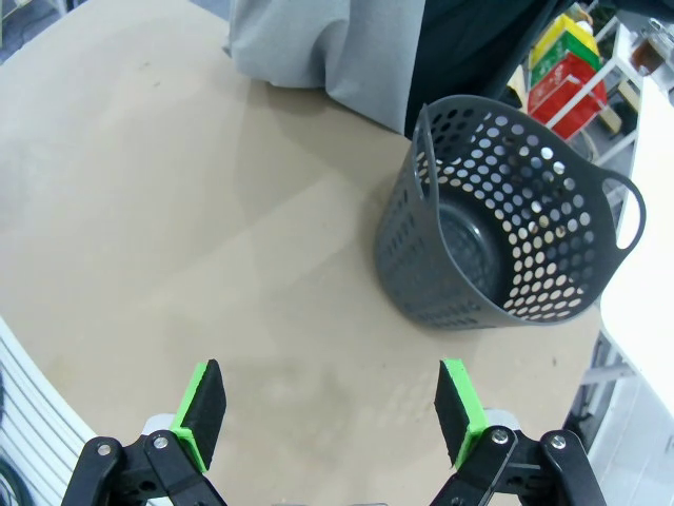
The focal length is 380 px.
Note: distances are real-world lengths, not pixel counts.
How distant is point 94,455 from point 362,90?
53.0 cm

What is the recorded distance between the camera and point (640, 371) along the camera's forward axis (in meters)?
0.542

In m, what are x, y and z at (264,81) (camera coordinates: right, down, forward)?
(-0.113, -0.283, 0.542)

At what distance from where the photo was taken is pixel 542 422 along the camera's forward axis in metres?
0.468

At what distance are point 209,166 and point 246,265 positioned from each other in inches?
5.86

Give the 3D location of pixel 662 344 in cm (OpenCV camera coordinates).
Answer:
(68.2, 16.9, 57.6)

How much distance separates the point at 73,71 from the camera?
482 mm

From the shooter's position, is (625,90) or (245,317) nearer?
(245,317)

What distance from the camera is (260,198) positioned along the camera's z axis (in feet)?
1.576

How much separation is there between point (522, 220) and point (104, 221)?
1.783 feet

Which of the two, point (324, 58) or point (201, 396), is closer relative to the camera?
point (201, 396)

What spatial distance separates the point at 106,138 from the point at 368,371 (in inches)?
18.96

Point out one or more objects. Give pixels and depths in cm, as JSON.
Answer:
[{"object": "basket", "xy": [416, 253], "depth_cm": 33.8}]

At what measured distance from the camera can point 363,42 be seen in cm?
43.6

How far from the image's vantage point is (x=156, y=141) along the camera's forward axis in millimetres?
475

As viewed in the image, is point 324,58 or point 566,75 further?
point 566,75

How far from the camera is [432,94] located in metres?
0.538

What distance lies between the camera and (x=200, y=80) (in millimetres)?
521
